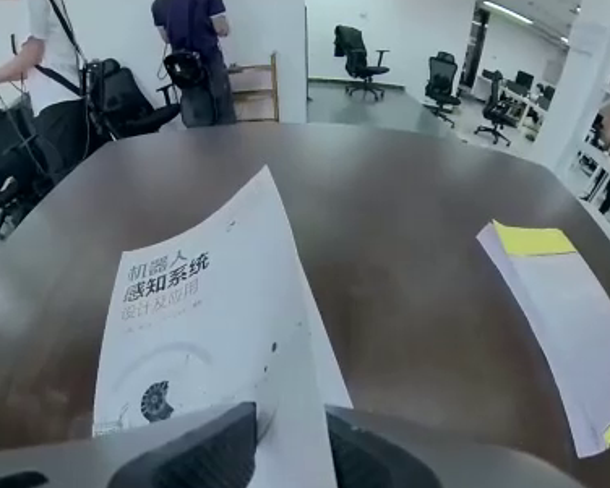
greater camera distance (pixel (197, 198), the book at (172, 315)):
pixel (197, 198)
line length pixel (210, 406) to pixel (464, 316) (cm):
22.4
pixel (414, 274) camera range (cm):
23.4
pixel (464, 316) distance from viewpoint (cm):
20.1
